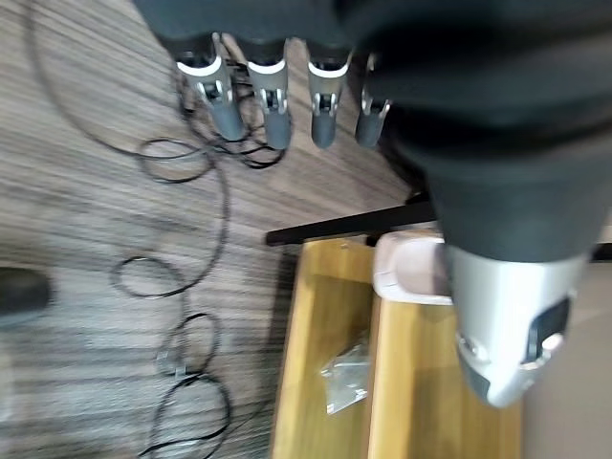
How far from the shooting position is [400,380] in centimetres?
37.2

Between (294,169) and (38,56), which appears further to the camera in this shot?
(294,169)

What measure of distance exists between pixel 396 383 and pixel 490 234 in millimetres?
338

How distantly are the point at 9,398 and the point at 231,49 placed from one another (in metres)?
0.618

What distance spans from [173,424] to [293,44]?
0.755 meters

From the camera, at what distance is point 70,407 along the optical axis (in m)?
0.384

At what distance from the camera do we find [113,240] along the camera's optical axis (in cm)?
42.4

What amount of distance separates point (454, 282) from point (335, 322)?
0.455 m

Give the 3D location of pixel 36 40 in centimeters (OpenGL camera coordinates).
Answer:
(-35.7, 26.9, -38.2)

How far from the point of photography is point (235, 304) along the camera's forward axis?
20.97 inches

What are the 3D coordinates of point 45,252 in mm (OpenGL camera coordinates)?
(-336, -8, -379)

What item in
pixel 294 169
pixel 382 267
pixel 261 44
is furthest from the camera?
pixel 294 169

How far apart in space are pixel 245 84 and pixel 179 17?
56.4cm

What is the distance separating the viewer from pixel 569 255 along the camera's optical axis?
0.079m

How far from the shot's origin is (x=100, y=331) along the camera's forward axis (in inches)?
16.14

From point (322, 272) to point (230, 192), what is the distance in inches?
8.65

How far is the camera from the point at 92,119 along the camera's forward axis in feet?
1.368

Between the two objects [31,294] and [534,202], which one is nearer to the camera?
[534,202]

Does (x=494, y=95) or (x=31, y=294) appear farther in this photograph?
(x=31, y=294)

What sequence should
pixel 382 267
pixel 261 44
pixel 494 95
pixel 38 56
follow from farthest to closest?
pixel 38 56 → pixel 382 267 → pixel 261 44 → pixel 494 95

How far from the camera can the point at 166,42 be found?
8.3 centimetres

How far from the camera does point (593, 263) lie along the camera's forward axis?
15.83 inches

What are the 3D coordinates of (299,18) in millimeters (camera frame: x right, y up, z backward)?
(-2, 48, -63)
